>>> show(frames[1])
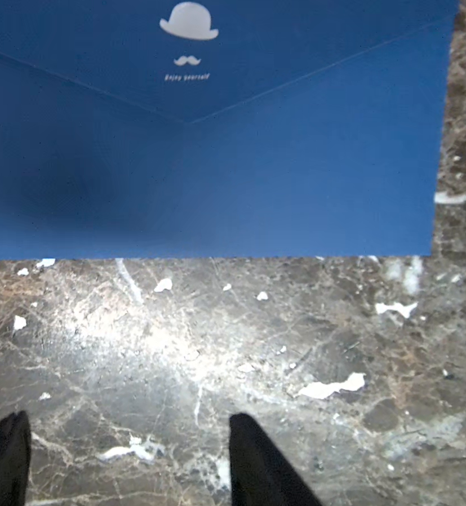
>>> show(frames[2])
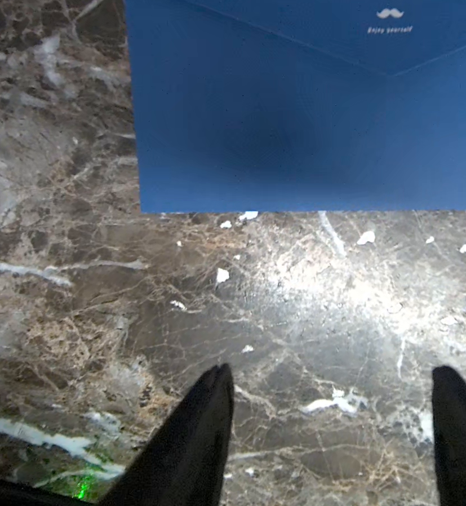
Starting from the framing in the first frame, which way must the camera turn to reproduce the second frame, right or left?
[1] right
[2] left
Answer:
2
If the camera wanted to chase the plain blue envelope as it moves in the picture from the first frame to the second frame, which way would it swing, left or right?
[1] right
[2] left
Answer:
1
